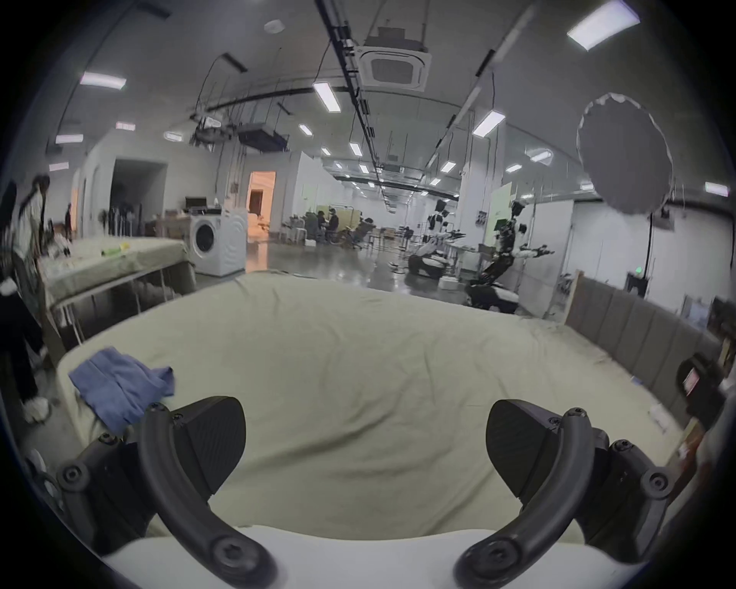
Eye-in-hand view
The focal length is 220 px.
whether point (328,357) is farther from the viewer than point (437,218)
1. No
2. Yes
1
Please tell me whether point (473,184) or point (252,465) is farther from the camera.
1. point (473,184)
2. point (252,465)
1
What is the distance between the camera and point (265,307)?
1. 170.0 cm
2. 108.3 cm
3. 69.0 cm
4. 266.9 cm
3
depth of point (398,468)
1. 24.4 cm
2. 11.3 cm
1
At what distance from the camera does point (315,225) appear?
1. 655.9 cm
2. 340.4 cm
1
